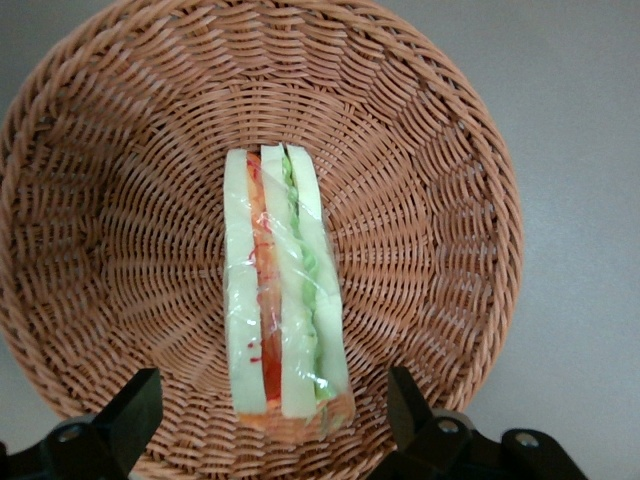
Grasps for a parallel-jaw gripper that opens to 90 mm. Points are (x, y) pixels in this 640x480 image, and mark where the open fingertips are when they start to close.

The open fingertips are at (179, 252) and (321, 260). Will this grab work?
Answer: No

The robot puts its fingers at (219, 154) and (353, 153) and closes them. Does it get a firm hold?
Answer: No

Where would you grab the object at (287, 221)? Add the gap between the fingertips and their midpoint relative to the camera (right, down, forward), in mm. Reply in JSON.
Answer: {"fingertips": [[200, 338], [376, 329]], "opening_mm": 76, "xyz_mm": [-14, 39, 168]}

